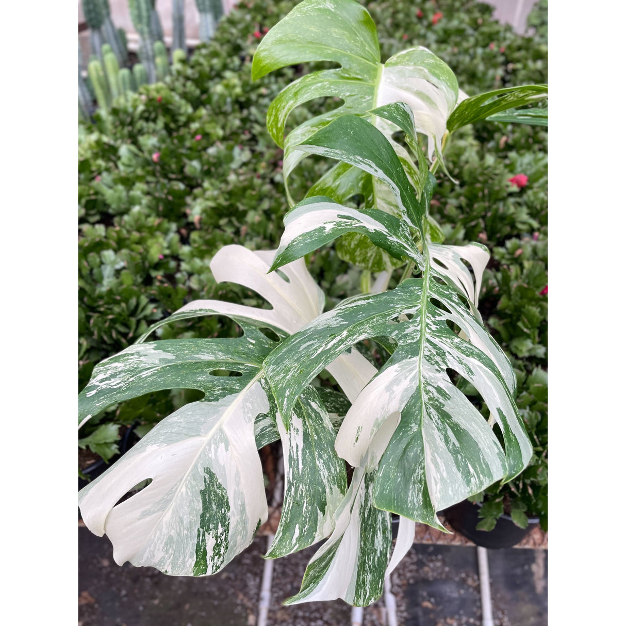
Along its longest axis, the leaf fenestration hole at (x=134, y=491) measures 5.8 cm.
